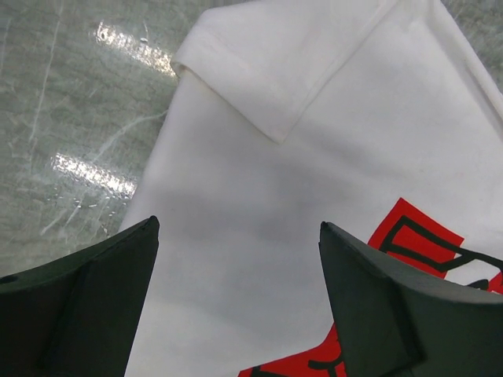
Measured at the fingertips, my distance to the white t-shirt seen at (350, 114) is twelve centimetres.
